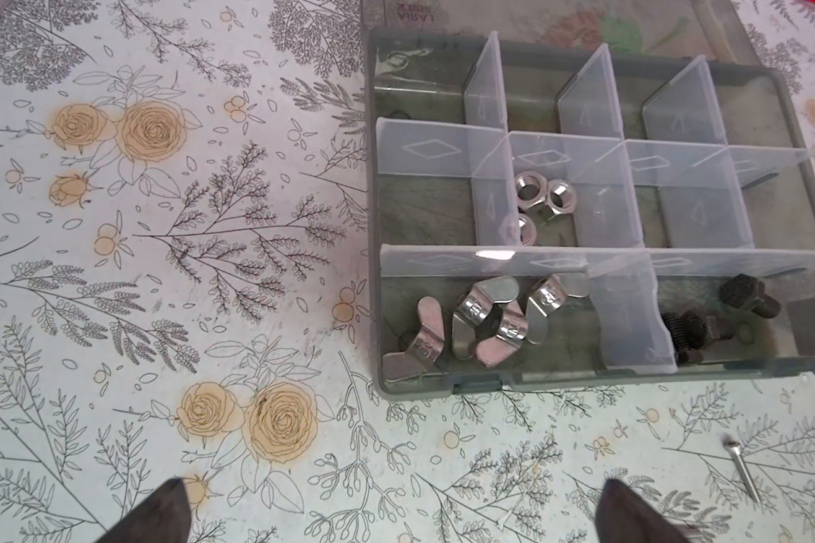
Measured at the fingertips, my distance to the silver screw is 27.3 cm.
